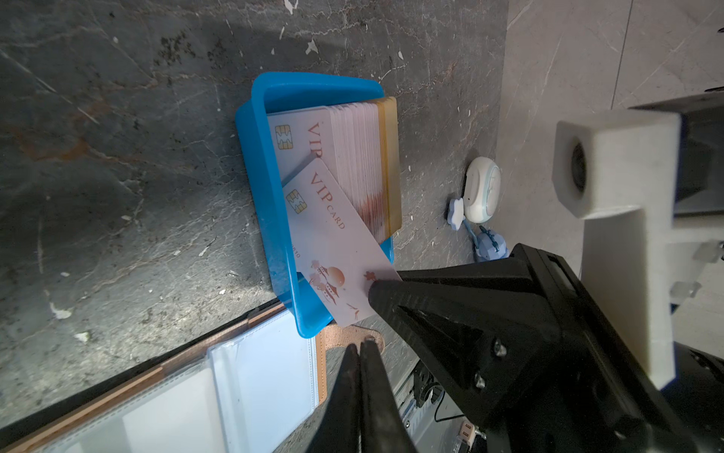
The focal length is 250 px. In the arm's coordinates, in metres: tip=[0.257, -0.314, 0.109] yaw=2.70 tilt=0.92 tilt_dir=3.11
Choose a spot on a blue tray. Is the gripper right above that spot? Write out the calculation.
Blue tray: pixel (261, 176)
Going straight down, the gripper lands at: (243, 290)
Error right in the picture ≈ -0.003 m
Error up in the picture ≈ 0.064 m
Picture right, in the arm's axes = (cos(yaw), sin(yaw)) = (cos(2.70), sin(2.70)) = (-0.904, 0.427)
Picture up, in the arm's axes = (-sin(yaw), cos(yaw)) = (-0.427, -0.904)
Move = error right * picture right + error up * picture up = -0.003 * (-0.904, 0.427) + 0.064 * (-0.427, -0.904) = (-0.025, -0.059) m
Goal = tip + move = (0.257, -0.314) + (-0.025, -0.059) = (0.232, -0.373) m
Length of the move = sqrt((-0.025)^2 + (-0.059)^2) = 0.064 m
Lined up (within 0.02 m)? 0.064 >= 0.02, so no
